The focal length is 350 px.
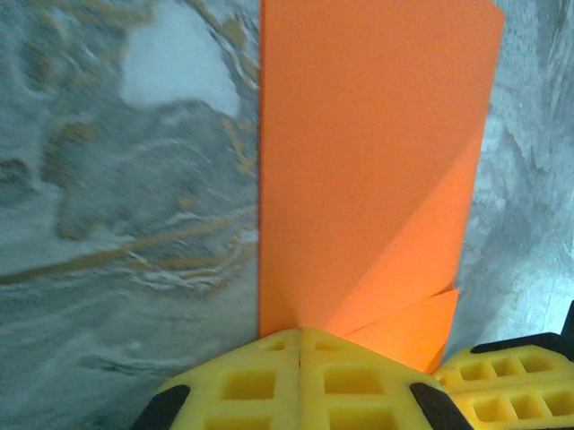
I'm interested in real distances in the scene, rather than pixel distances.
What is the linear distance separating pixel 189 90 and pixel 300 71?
26mm

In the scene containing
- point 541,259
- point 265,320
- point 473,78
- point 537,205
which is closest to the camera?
point 265,320

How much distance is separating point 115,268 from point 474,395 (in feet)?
0.465

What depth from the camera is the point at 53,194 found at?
53 mm

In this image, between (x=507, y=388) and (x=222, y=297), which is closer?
(x=222, y=297)

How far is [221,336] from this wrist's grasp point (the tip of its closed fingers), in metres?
0.024

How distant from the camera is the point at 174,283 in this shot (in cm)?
6.8

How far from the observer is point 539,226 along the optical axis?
221 millimetres

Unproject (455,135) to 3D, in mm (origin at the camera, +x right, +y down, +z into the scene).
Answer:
(59, -29, 127)

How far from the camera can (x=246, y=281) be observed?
0.080 meters

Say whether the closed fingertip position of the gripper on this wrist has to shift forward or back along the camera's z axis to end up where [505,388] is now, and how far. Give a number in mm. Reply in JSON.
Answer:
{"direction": "forward", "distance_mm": 42}

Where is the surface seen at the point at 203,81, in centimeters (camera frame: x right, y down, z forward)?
(-1.6, -2.4, 6.4)

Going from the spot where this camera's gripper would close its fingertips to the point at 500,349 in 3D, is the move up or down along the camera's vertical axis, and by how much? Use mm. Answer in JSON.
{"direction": "down", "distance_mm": 24}

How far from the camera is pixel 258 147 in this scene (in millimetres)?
74

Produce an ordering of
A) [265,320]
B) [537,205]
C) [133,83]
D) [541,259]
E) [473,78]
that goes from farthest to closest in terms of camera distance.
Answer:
[541,259]
[537,205]
[473,78]
[265,320]
[133,83]

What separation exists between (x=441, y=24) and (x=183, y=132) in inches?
3.52

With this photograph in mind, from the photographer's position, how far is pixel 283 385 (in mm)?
63

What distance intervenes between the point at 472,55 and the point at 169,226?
0.119 metres

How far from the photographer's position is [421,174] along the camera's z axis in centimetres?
11.7

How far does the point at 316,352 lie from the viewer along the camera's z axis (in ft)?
0.247

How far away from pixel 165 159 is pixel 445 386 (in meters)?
0.147

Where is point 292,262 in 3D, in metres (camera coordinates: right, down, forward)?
(0.000, 0.012, 0.087)

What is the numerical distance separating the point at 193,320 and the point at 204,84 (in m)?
0.047

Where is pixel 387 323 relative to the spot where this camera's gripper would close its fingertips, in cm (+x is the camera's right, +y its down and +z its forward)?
(3.2, 0.3, 3.0)

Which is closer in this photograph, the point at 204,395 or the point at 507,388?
the point at 204,395

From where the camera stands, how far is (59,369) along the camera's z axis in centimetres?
5.8

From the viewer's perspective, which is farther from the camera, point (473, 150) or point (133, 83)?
point (473, 150)
